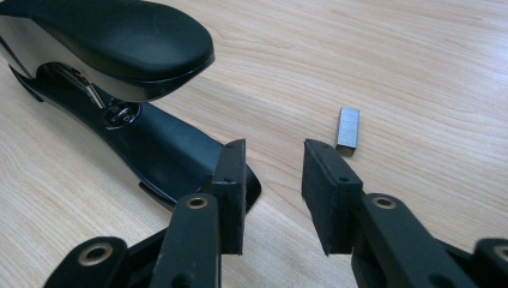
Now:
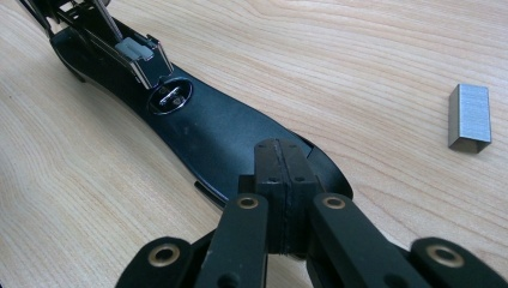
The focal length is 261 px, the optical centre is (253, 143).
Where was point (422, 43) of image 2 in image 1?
[324, 77]
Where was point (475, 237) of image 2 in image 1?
hidden
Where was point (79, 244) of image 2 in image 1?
[32, 238]
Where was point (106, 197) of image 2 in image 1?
[59, 198]
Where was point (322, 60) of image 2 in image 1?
[249, 88]
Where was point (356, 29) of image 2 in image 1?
[277, 64]
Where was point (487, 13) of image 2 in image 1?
[368, 58]
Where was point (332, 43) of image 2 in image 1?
[258, 75]
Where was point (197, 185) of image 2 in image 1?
[140, 184]
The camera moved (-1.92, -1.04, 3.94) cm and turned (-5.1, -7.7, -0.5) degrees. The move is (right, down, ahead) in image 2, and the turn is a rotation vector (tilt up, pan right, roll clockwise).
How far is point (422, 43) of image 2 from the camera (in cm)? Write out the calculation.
Same point in image 1: (324, 77)
Lens distortion: small
Without the rotation = (324, 77) rotated by (5.1, 7.7, 0.5) degrees = (367, 49)
Parallax in x = 367 - 422 = -55 px
Pixels from centre = 367 - 253 = 114 px
Depth = (focal length × move right - pixels from centre × move ahead) / parallax = (261 × (-1.92) - 114 × 3.94) / (-55) = (-501.12 - 449.16) / (-55) = -950.28 / (-55) = 17.3 cm
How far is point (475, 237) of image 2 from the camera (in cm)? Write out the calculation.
Same point in image 1: hidden, so can't triangulate
Estimated depth ≈ 10.5 cm
